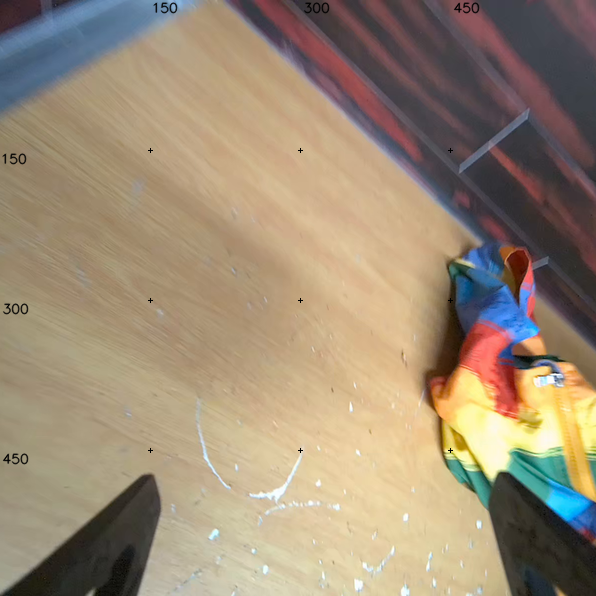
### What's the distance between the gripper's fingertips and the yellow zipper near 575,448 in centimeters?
34.1 centimetres.

